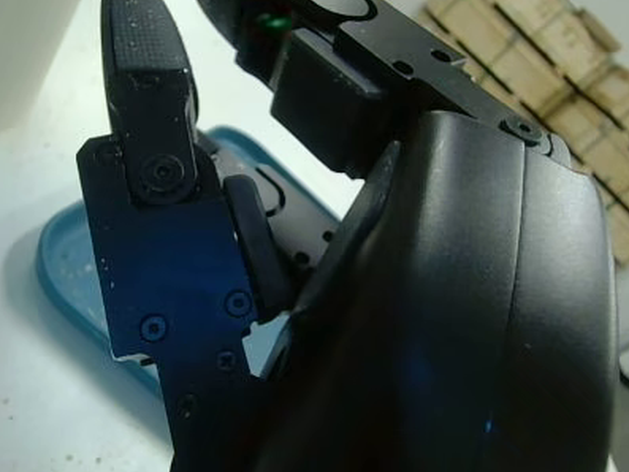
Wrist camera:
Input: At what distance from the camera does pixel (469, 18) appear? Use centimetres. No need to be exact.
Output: 251
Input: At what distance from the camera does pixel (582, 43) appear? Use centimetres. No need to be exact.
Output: 252
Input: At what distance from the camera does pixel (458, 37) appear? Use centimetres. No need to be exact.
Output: 255
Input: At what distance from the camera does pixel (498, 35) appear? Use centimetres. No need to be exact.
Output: 253
